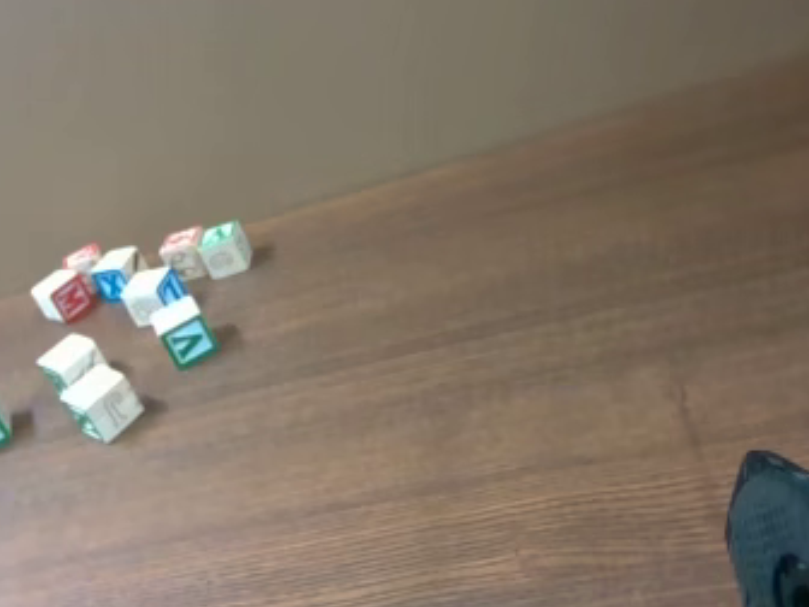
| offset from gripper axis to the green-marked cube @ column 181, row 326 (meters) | left 0.113; down 0.211 |
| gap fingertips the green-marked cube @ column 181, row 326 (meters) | 0.424 |
